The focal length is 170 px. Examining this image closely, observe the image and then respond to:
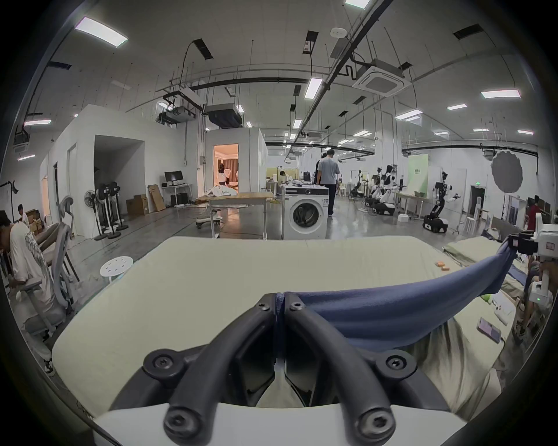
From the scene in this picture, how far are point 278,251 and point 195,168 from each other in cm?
625.0

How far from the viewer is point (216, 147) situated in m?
6.463

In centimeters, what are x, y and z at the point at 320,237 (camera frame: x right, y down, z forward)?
(56.8, 18.8, 221.9)

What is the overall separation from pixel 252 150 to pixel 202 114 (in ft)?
8.359

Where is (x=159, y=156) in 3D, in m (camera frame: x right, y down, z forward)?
(-4.094, -2.267, 4.341)

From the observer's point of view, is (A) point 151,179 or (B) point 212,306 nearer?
(B) point 212,306

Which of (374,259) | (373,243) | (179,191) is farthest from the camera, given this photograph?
(179,191)

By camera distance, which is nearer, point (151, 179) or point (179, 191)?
point (151, 179)

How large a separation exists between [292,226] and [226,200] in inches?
36.14

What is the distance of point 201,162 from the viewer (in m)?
6.050

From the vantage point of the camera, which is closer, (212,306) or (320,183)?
(212,306)

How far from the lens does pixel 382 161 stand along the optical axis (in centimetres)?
586.2

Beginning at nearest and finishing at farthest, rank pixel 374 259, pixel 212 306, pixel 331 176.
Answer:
pixel 212 306, pixel 374 259, pixel 331 176

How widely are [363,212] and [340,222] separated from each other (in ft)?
5.501

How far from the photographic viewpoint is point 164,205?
4.636 meters

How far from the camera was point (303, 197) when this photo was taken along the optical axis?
206.3 cm

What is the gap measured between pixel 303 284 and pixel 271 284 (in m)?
0.127

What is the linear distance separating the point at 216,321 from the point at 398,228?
408.2cm

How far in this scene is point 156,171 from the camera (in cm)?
435.1

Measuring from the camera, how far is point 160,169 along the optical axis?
451.9 cm

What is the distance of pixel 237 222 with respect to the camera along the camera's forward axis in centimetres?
347.5

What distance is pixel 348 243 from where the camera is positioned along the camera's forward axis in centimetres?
102.7

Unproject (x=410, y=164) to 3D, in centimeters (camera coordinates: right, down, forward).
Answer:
(457.7, -207.2, 432.1)
